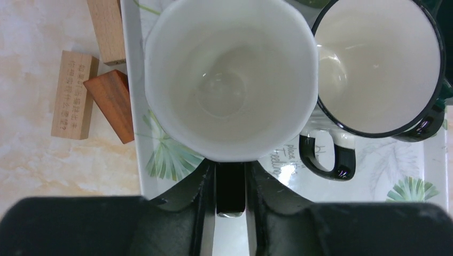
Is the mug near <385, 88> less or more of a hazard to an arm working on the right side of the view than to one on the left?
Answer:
More.
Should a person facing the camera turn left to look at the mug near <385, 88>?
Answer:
Yes.
